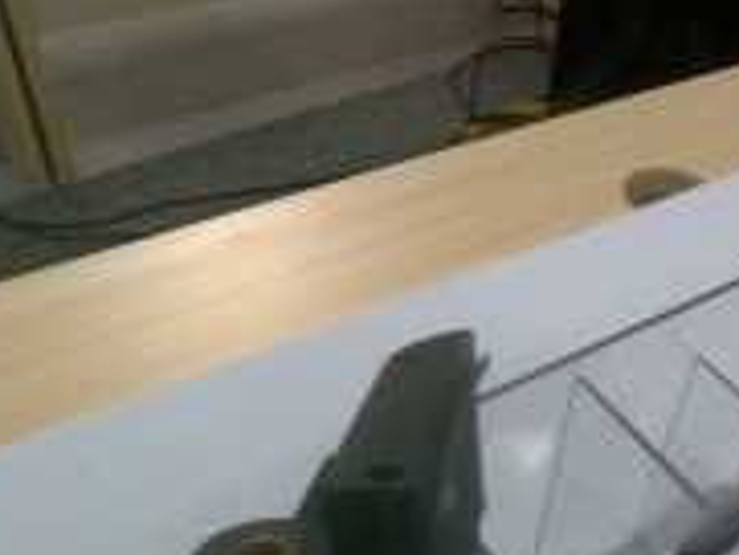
In camera coordinates, the organizer @ x=647, y=450 has a depth of 0.164m.
The z-distance from the camera to the surface at x=369, y=55 is 1.841m.
distance from the surface at x=234, y=26 to the surface at x=667, y=255 is roughly 1.541m
The distance from the camera to the surface at x=247, y=324 is 0.356m.
